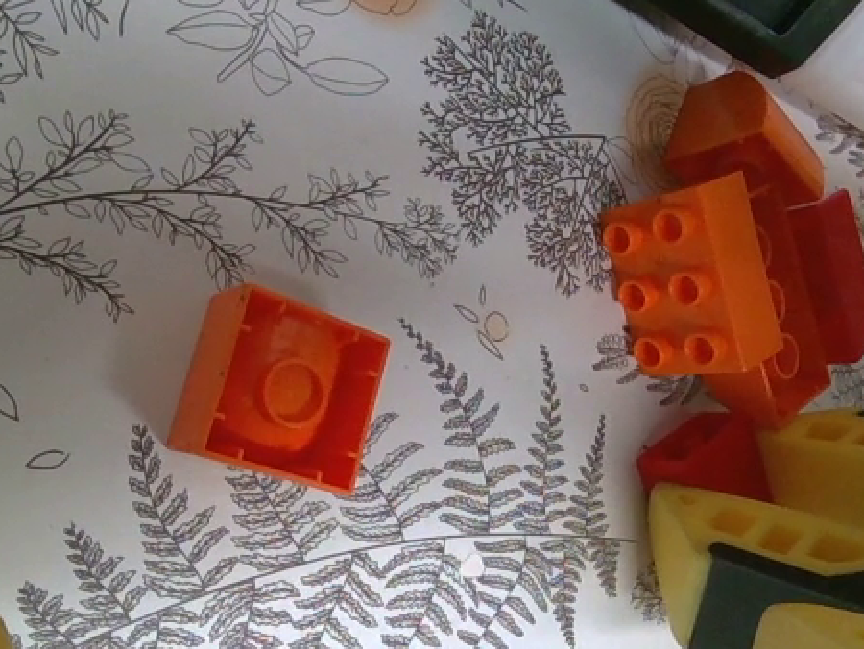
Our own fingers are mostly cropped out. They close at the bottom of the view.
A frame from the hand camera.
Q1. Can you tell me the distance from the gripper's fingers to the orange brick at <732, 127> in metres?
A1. ~0.178m.

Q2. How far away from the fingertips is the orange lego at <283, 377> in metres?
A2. ~0.058m.

